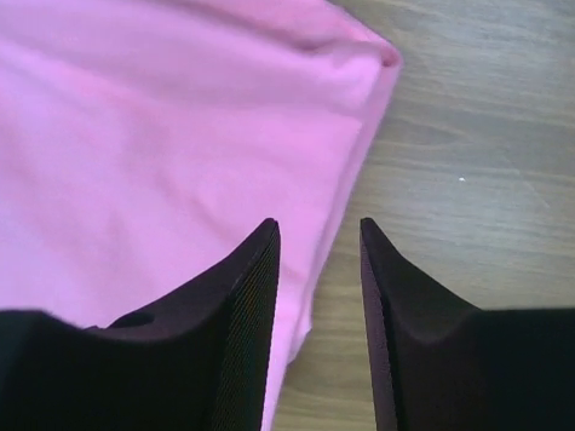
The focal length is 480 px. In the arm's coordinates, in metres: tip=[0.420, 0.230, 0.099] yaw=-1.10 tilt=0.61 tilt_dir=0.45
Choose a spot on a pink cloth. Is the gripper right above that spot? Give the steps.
Pink cloth: at (130, 127)
Going straight down, the gripper lands at: (321, 165)
Offset right in the picture ≈ -0.085 m
Offset up in the picture ≈ 0.021 m
Picture right, in the arm's axes = (cos(yaw), sin(yaw)) = (cos(-1.10), sin(-1.10)) = (0.454, -0.891)
Picture up, in the arm's axes = (-sin(yaw), cos(yaw)) = (0.891, 0.454)
Move = offset right · picture right + offset up · picture up = -0.085 · (0.454, -0.891) + 0.021 · (0.891, 0.454) = (-0.020, 0.085) m
Goal = tip + move = (0.420, 0.230) + (-0.020, 0.085) = (0.400, 0.315) m
Distance to move = √((-0.020)² + 0.085²) = 0.087 m
Lined up (within 0.02 m)? 0.087 ≥ 0.02, so no
